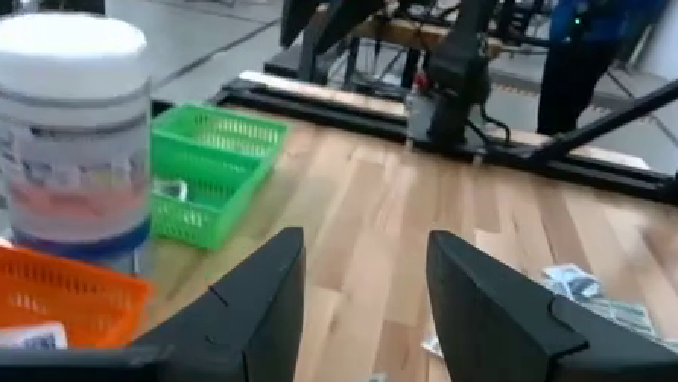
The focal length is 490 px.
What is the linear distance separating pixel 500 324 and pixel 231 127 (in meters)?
0.643

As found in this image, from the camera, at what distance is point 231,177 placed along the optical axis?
581mm

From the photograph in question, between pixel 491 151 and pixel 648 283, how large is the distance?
30.3 cm

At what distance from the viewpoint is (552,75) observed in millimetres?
2048

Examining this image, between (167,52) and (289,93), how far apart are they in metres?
3.113

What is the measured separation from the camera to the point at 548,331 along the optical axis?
6.5 cm

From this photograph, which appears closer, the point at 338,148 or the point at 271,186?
the point at 271,186

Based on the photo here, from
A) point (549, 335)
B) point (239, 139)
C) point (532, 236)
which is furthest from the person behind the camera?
point (239, 139)

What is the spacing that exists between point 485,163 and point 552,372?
0.779 m

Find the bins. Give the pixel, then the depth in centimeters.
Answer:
(201,183), 59.1 centimeters

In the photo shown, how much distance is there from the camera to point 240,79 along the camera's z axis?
3.052 feet

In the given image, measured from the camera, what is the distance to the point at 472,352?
85 millimetres

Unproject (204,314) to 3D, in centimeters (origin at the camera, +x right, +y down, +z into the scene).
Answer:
(-1.8, 1.7, 6.7)

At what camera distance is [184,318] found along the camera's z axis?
0.066 metres

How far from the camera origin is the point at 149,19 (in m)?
4.291

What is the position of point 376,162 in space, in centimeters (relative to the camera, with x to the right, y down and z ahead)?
(5.5, -4.4, 74.4)

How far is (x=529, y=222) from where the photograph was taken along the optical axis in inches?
25.96

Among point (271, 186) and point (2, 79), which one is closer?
point (2, 79)
